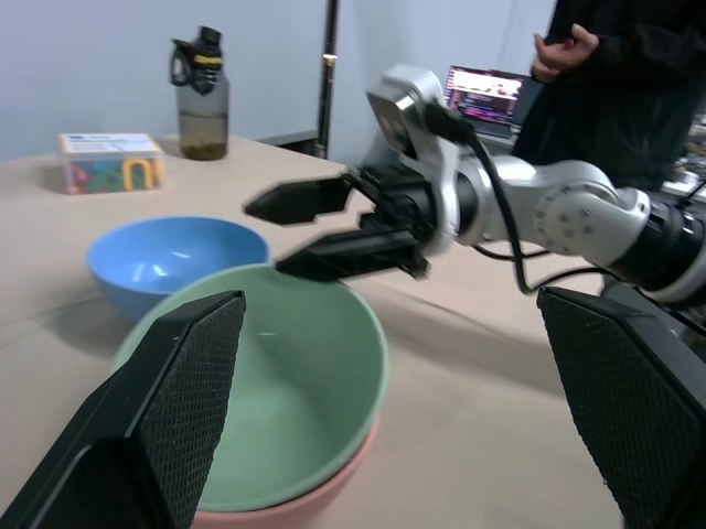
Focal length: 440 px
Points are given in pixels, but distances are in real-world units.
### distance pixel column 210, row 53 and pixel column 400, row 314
A straight line from pixel column 210, row 53 to pixel column 400, row 314 would be 52.0 centimeters long.

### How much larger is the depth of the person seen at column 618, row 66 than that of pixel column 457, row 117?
Depth-wise, the person seen at column 618, row 66 exceeds pixel column 457, row 117 by 65.2 centimeters.

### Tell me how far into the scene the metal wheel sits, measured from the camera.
There isn't a metal wheel in this view.

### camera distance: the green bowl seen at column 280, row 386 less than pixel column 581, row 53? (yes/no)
yes

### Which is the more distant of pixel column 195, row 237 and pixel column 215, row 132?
Seen from the camera, of pixel column 195, row 237 and pixel column 215, row 132 the further one is pixel column 215, row 132.

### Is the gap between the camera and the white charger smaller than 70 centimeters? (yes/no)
I can't find the white charger in this picture.

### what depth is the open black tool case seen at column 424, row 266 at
The camera can't see the open black tool case from here.

